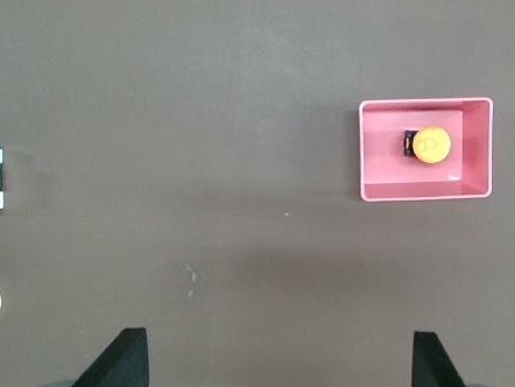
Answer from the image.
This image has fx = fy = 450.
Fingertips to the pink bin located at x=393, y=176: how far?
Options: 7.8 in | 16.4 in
16.4 in
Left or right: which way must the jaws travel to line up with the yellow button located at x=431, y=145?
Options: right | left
right
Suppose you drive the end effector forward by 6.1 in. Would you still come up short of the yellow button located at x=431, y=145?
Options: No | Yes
Yes
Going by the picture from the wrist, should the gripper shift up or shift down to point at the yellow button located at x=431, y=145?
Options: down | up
up
